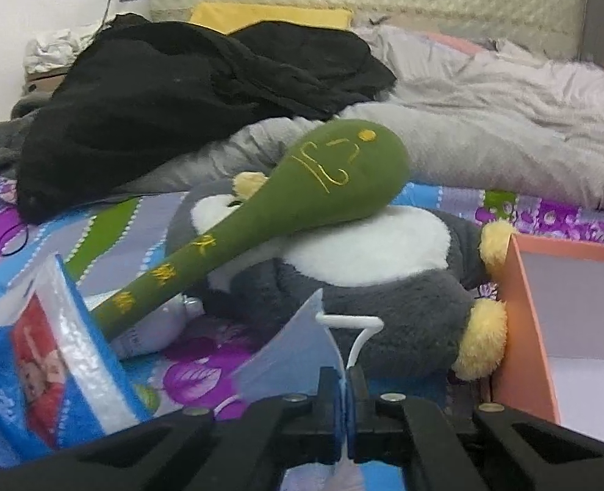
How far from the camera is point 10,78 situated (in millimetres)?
1482

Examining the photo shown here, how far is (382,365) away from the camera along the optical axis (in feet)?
0.956

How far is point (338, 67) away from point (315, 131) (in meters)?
0.509

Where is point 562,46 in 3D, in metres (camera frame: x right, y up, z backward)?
(1.071, 0.856, -1.543)

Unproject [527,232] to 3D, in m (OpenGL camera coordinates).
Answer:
(0.277, 0.019, -0.512)

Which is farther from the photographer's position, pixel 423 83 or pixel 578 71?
pixel 578 71

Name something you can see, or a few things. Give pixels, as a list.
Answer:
- limp face mask [299,343]

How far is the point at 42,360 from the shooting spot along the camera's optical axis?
17.7 centimetres

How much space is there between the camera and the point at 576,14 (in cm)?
146.4

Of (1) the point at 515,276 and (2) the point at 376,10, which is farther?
(2) the point at 376,10

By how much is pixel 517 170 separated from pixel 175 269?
44.2cm

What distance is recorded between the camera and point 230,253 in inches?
13.51

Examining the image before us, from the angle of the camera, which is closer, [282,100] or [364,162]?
[364,162]

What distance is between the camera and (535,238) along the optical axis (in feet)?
0.997

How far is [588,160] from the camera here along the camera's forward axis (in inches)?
21.69

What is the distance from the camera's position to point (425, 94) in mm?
788

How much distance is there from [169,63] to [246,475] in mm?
603

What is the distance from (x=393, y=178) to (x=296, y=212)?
0.263 feet
